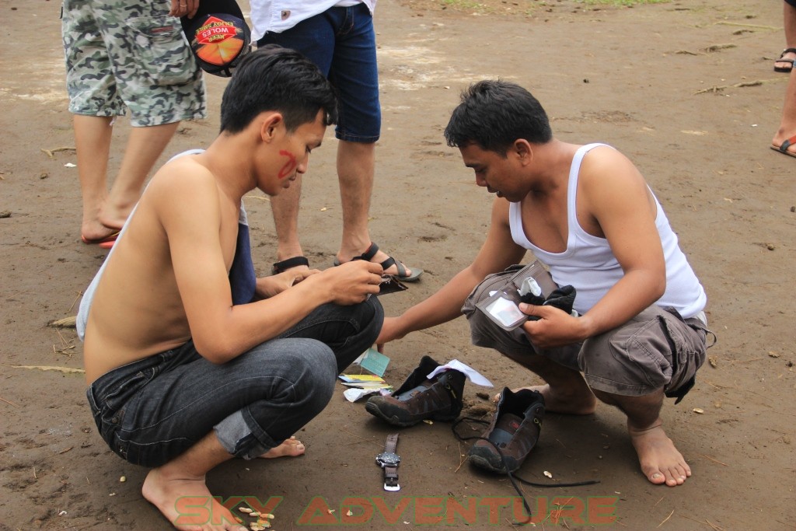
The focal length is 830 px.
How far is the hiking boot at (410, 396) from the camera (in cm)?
281.4
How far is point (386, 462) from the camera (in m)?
2.547
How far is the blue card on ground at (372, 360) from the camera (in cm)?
294.1
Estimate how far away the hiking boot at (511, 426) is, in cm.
263.5
